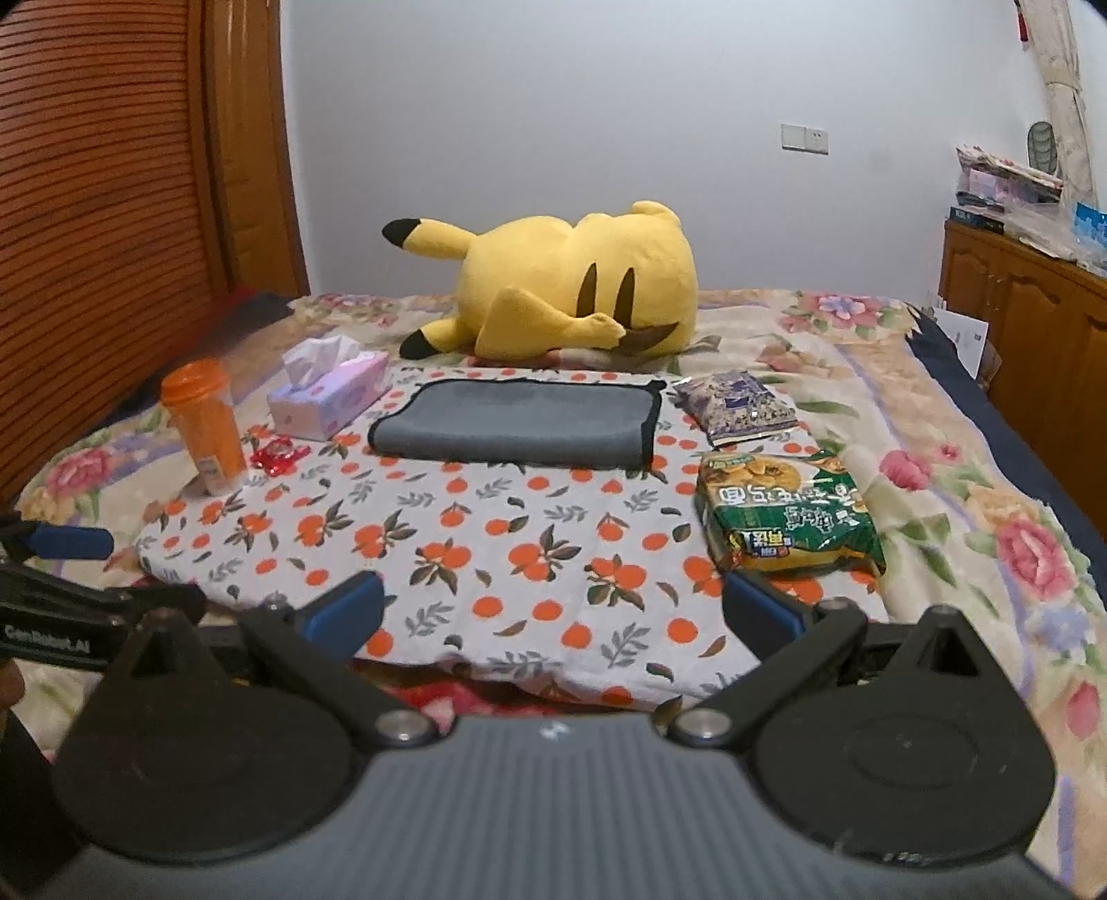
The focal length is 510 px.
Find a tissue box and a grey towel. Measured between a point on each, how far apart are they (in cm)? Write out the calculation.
Tissue box: pixel (313, 410), depth: about 54.9 cm
Grey towel: pixel (467, 420), depth: about 56.5 cm
Offset in the image plane: about 18.5 cm
Depth offset = 56.5 - 54.9 = 1.6 cm
Straight-line distance = sqrt(offset in the image plane^2 + depth offset^2) = sqrt(18.5^2 + 1.6^2) = 18.6 cm
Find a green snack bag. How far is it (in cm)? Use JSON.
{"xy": [774, 514], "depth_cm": 36.5}
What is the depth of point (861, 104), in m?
1.233
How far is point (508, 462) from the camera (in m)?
0.515
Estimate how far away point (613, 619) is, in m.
0.329
